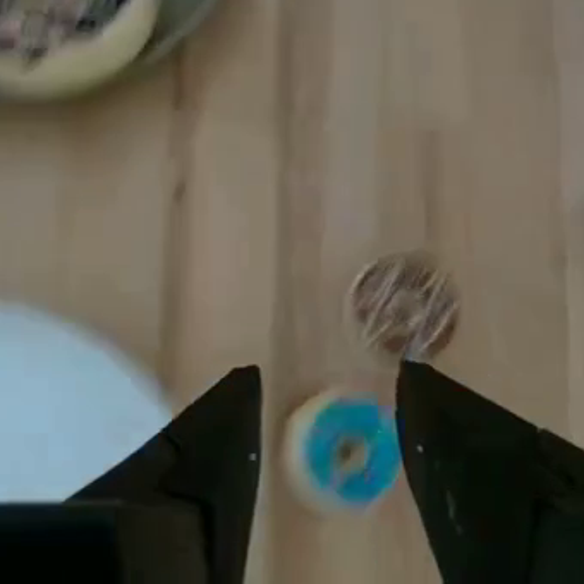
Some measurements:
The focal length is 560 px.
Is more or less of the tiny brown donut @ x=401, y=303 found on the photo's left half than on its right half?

less

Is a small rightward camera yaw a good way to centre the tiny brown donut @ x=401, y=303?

yes

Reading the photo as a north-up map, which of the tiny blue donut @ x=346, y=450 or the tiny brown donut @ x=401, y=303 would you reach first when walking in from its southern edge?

the tiny blue donut

